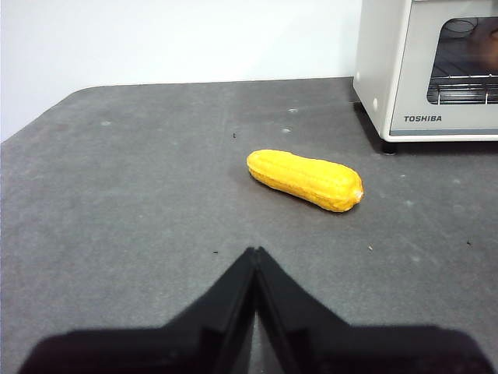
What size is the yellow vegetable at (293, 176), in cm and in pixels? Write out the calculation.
Actual size ≈ 12.9 cm
Opposite edges: (247, 165), (362, 194)
Apparent size = √((362 - 247)² + (194 - 165)²) = 119 px
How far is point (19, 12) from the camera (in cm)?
68.2
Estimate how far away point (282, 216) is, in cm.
35.0
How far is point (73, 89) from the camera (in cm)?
76.7
